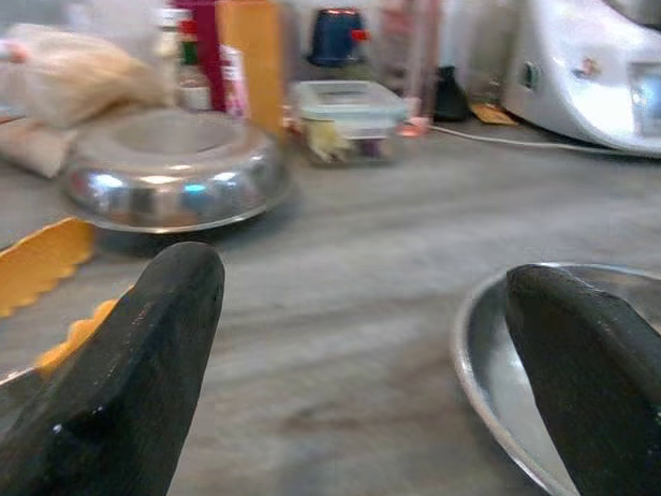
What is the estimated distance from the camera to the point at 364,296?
0.247 meters

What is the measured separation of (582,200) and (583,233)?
6.3cm

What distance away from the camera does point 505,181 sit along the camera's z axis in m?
0.388

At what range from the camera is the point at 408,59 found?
1.690ft

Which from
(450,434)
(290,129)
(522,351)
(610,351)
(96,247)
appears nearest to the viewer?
(610,351)

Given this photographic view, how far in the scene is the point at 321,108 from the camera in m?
0.407

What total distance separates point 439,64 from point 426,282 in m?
0.396

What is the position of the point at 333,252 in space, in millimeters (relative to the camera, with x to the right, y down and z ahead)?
(2, 3, 287)

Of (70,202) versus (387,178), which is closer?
(70,202)

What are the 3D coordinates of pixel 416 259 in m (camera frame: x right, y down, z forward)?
(0.055, 0.007, 0.280)

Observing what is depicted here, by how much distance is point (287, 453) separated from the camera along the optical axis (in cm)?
16.7

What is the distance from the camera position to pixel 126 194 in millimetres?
279

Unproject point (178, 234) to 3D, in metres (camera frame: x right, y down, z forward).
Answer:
(-0.102, -0.009, 0.296)

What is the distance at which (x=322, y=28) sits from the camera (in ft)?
1.857

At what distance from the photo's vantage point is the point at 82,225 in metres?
0.264

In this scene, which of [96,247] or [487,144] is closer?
[96,247]

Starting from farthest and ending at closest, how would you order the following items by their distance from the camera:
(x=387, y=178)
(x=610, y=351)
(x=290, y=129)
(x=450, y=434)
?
(x=290, y=129), (x=387, y=178), (x=450, y=434), (x=610, y=351)

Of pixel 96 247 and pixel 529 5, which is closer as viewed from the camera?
pixel 96 247

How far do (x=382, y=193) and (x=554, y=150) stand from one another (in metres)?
0.219

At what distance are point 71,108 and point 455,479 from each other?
39.1 cm

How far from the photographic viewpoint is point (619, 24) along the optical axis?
0.445m

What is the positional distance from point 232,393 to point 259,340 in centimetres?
3.3

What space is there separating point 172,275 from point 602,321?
0.247ft
